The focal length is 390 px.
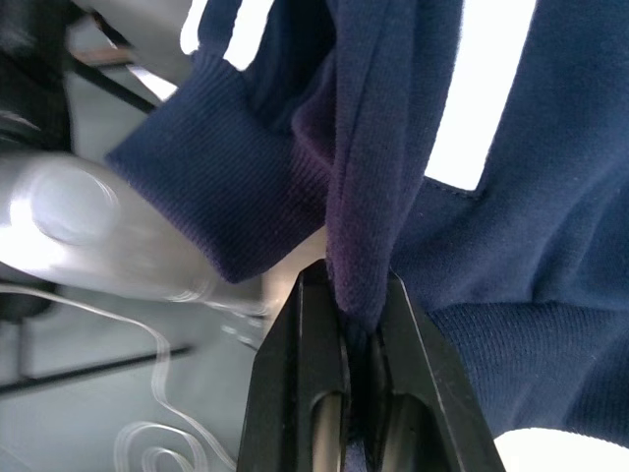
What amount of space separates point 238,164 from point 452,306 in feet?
0.215

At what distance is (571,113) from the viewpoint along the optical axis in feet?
0.303

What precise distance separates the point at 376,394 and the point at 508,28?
0.086 m

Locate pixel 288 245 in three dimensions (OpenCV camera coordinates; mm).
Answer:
(-6, 3, 104)

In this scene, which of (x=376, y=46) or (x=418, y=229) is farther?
(x=418, y=229)

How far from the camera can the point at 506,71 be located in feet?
0.299

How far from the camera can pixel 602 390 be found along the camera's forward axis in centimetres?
10.8

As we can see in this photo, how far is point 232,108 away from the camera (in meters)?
0.101

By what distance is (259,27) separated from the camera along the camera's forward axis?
100 mm

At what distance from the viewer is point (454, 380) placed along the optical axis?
0.062 m

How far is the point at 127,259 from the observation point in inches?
11.91

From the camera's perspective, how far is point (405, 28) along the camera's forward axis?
7.0 cm

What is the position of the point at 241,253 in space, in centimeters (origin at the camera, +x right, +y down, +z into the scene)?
(-1.8, 0.4, 10.0)

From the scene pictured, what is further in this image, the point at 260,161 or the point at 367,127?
the point at 260,161

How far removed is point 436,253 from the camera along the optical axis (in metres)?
0.094

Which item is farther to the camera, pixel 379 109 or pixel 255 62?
pixel 255 62

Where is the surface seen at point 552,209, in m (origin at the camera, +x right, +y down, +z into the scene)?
(0.059, -0.006, 0.094)

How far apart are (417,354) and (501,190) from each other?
5.2 centimetres

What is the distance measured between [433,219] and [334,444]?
0.056 meters

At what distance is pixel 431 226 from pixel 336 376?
4.9 centimetres

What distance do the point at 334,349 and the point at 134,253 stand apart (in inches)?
11.04
